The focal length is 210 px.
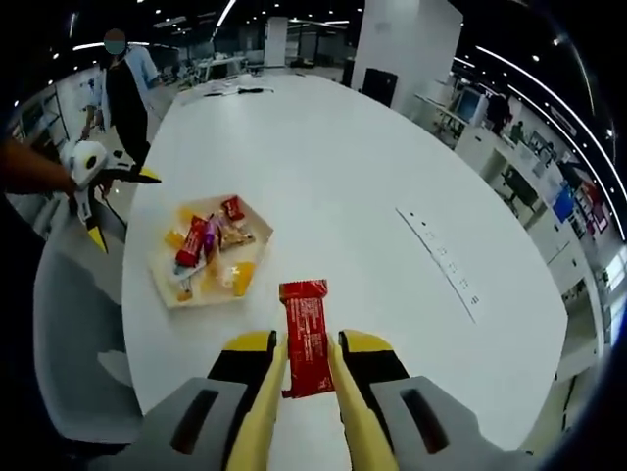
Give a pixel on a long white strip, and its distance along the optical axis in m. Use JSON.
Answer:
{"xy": [447, 260], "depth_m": 0.357}

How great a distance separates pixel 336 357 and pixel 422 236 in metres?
0.383

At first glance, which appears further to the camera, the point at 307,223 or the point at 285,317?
the point at 307,223

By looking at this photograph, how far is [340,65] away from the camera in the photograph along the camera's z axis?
14.229 feet

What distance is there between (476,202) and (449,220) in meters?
0.226

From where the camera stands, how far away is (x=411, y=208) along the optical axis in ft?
1.434

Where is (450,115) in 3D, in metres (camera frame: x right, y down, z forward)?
(1.528, -1.355, 1.560)

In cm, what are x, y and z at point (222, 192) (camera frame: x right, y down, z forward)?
(-18.4, -10.0, 40.4)

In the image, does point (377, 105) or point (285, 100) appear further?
point (377, 105)

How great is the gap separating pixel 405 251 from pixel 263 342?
0.340 meters

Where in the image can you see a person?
(120, 83)

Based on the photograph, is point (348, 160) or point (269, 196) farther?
point (348, 160)

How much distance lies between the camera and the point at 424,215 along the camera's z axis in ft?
1.407

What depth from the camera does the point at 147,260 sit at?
292mm

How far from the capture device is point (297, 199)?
0.411 m

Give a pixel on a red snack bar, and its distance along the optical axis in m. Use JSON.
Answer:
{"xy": [307, 335], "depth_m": 0.130}

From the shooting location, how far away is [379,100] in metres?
2.137

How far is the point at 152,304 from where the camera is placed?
0.249 metres

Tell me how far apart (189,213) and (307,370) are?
1.121 feet

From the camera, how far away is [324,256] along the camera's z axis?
338 mm
